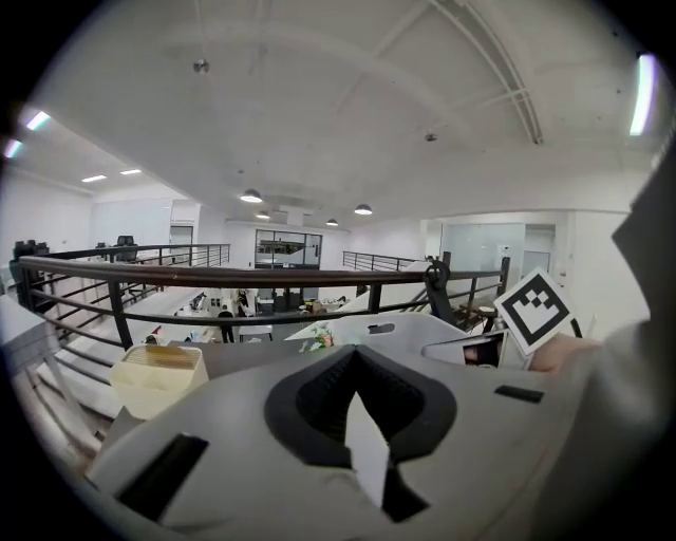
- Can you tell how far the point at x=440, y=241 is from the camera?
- 4185 millimeters.
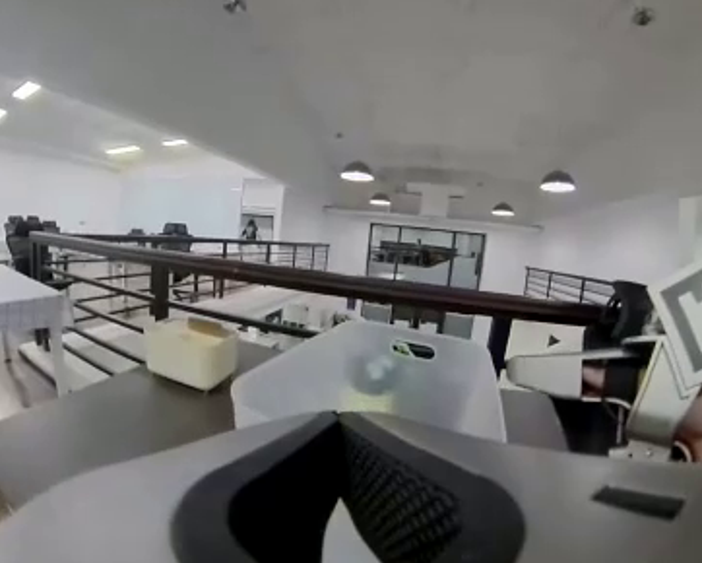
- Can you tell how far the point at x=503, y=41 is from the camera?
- 2371 millimeters.
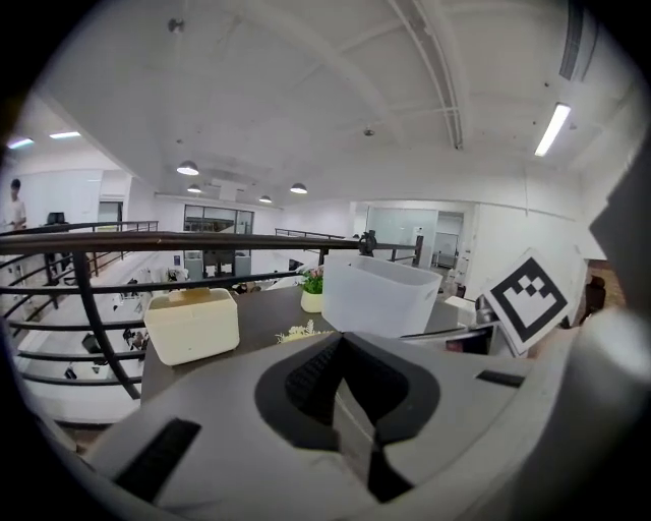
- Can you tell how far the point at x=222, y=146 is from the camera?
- 3030 millimeters.
